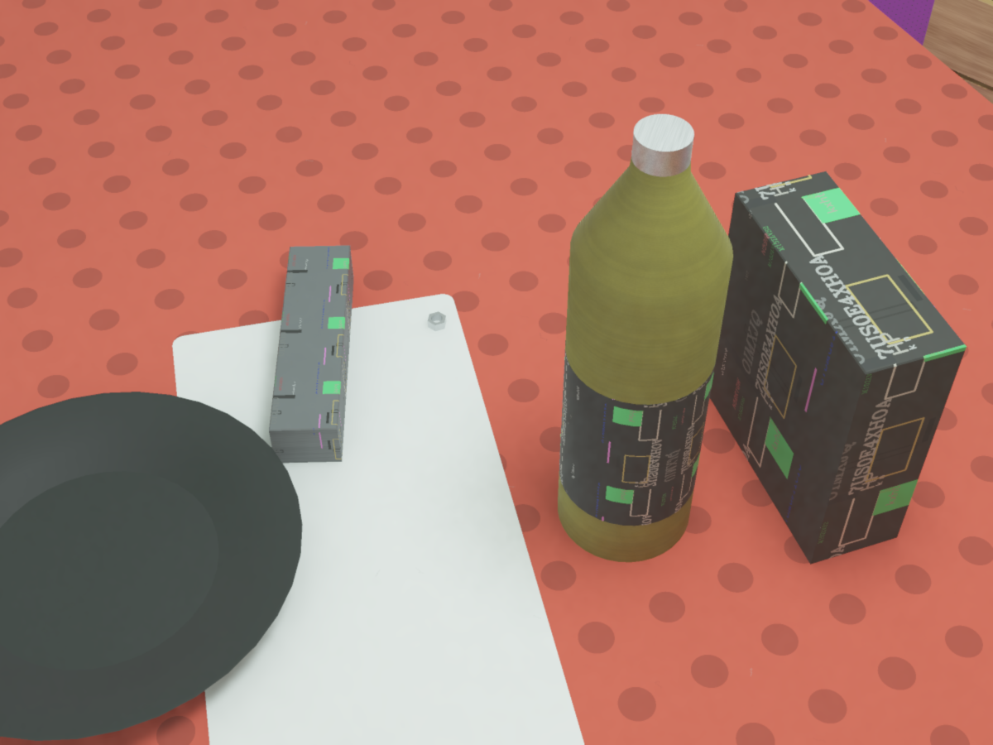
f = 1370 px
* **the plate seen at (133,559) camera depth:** 878 millimeters.
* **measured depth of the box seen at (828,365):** 783 millimeters.
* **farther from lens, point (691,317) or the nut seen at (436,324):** The nut seen at (436,324).
